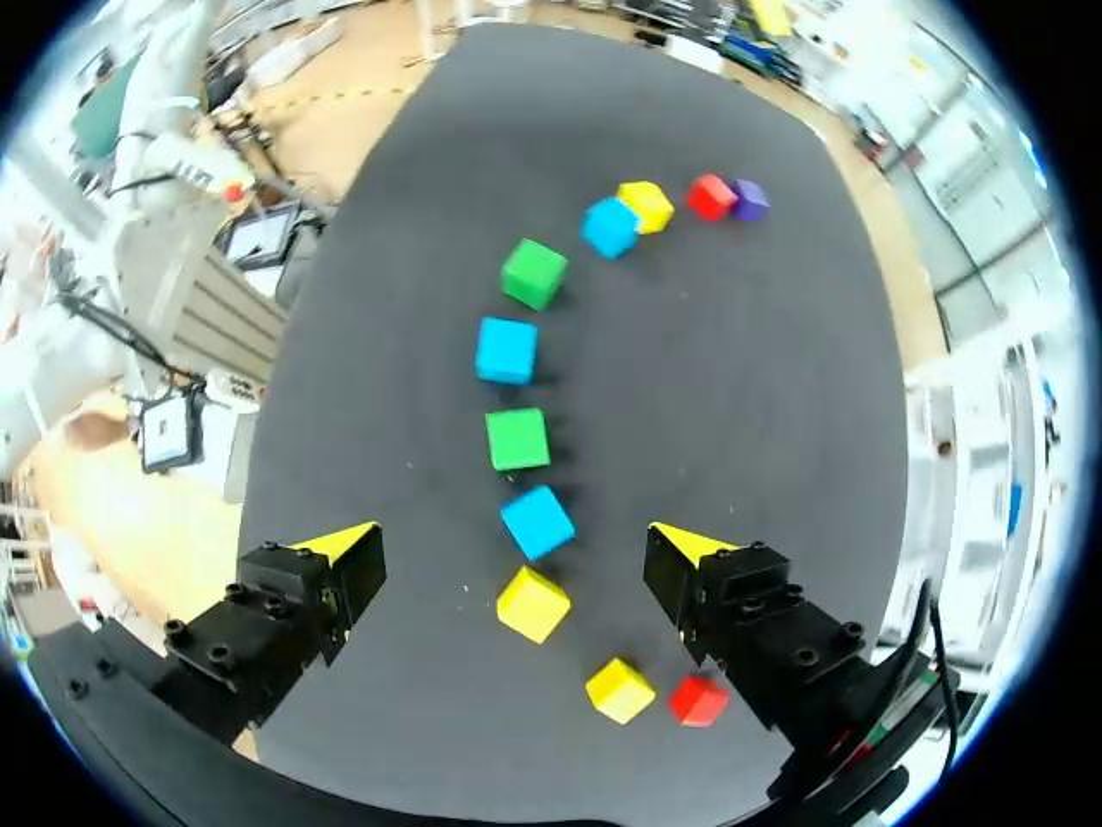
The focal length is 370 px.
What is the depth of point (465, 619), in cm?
19.9
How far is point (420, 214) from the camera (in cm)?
25.3
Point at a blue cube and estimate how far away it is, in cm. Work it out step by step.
Location: (538, 522)
Endpoints: (512, 538), (561, 507)
Size in pixels = sqrt((561 - 512)^2 + (538 - 507)^2) = 58 px
Actual size: about 3.1 cm
Depth = focal length * actual size / size in pixels = 370 * 3.1 / 58 = 19.8 cm
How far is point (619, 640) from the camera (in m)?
0.202
